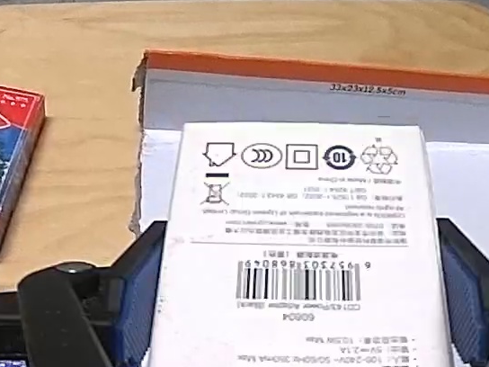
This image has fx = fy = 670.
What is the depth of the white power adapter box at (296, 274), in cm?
12.8
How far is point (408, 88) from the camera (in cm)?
33.1
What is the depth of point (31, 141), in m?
0.292
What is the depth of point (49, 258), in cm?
26.3
